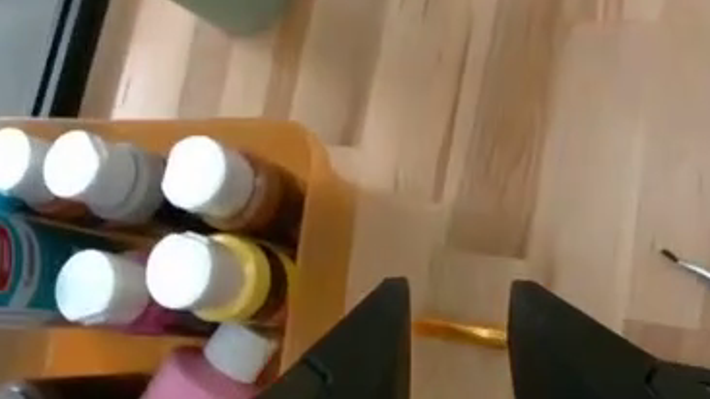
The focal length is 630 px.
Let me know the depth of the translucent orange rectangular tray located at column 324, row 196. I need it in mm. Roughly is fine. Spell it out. two hundred seventy millimetres
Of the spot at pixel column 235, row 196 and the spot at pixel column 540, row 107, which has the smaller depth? the spot at pixel column 235, row 196
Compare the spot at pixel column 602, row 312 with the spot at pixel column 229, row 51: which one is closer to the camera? the spot at pixel column 602, row 312
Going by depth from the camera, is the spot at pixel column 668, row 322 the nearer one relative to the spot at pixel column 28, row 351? yes
